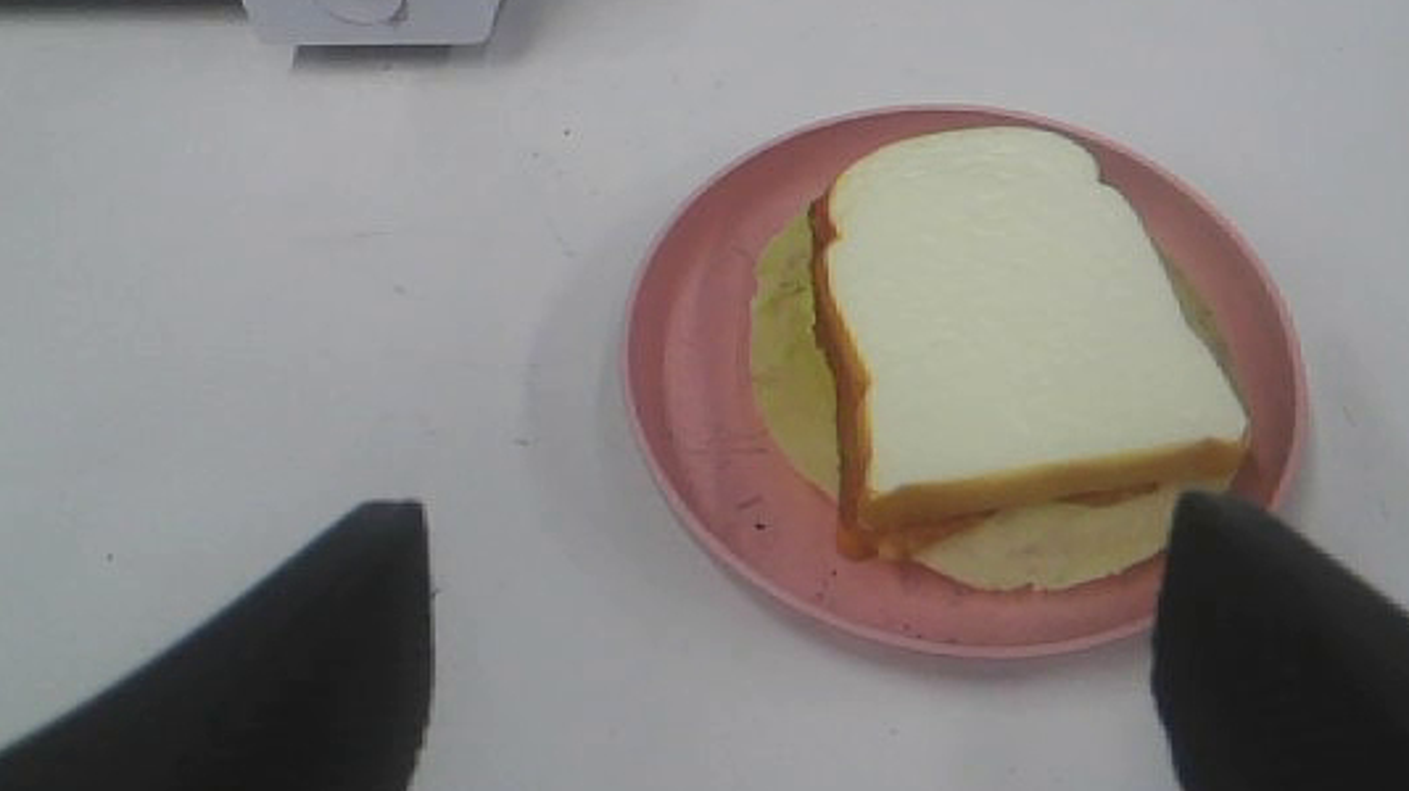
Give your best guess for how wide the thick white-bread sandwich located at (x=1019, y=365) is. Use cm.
10.2cm
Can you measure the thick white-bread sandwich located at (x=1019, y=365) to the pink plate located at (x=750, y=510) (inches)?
3.6in
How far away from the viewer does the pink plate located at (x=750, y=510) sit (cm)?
38.9cm
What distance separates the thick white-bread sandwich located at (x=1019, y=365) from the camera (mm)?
368mm
